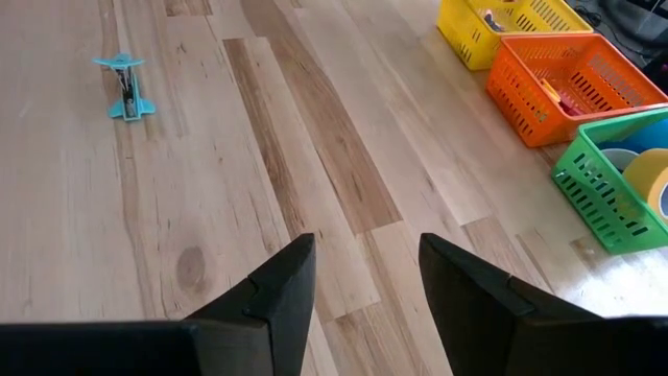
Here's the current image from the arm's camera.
> Please estimate the fingertips' distance from the yellow tape roll.
(A) 13.5cm
(B) 26.2cm
(C) 3.6cm
(D) 7.0cm
B
> The green basket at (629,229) — depth?
(A) 113.4cm
(B) 69.7cm
(C) 42.9cm
(D) 26.4cm
D
> From the wrist camera view, is the green basket on the gripper's left side?
(A) No
(B) Yes
A
